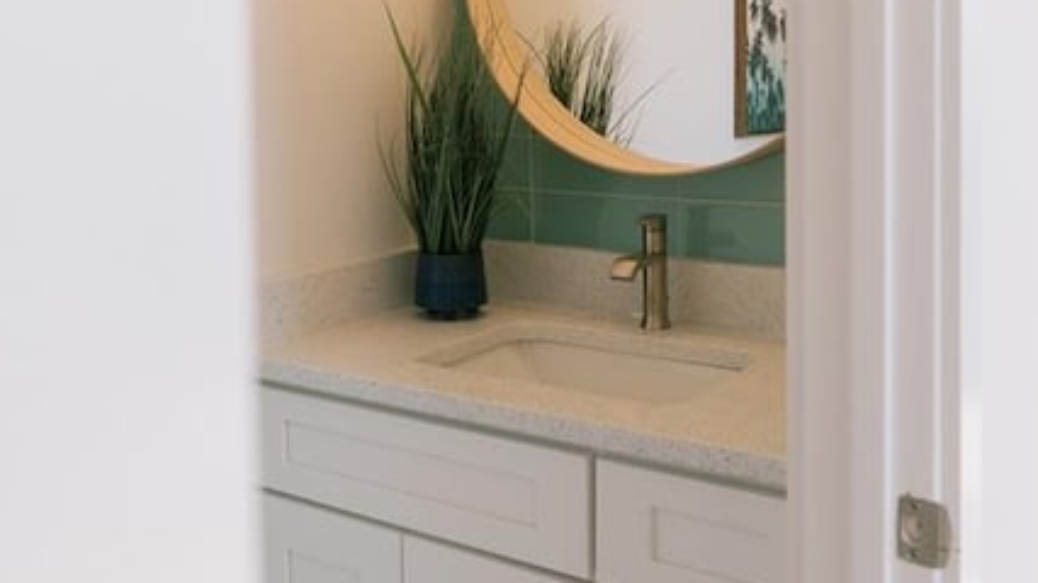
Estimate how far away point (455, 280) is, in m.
2.074
